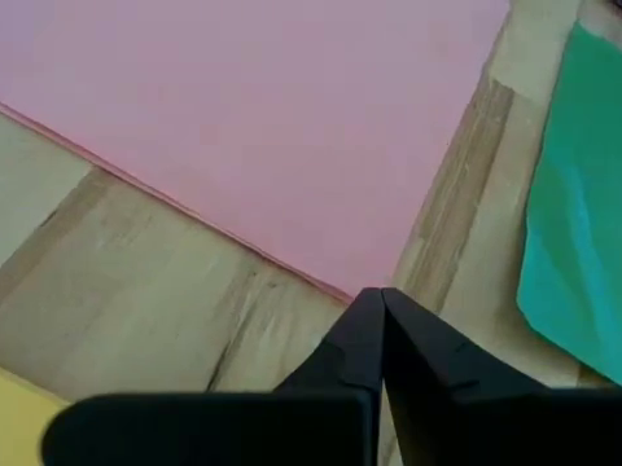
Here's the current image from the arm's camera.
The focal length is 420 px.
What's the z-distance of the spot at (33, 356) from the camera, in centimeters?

14 centimeters

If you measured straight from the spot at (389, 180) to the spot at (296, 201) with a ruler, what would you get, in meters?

0.05 meters

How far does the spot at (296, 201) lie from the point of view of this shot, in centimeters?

18 centimeters

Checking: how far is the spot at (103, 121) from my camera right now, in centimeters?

18 centimeters

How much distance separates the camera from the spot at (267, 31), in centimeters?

21 centimeters

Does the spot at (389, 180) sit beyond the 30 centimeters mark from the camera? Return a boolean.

false

